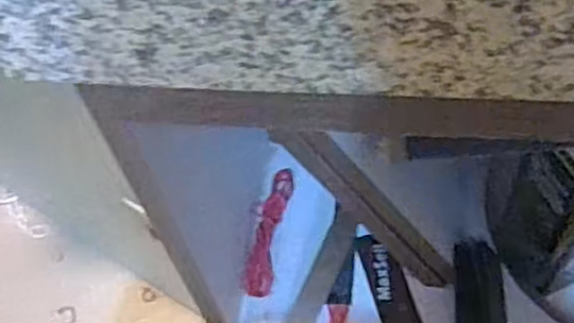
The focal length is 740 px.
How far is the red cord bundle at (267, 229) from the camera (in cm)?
85.8
